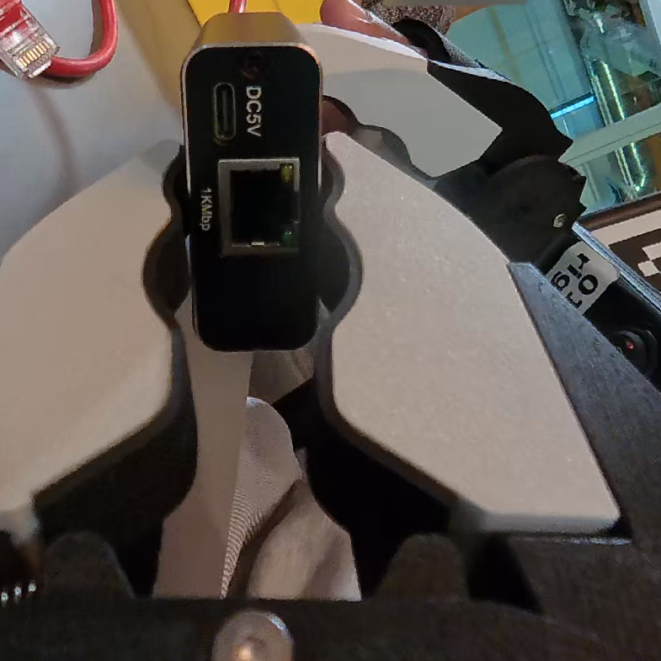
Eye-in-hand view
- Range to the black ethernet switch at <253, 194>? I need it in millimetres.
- I'd estimate 106 millimetres.
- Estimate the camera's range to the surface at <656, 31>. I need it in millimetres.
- Looks like 4096 millimetres.
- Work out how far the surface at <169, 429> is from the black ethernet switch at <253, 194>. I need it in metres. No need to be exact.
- Around 0.05 metres, point to point.
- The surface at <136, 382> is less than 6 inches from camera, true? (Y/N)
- Y
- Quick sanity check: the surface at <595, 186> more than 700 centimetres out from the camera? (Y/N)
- N
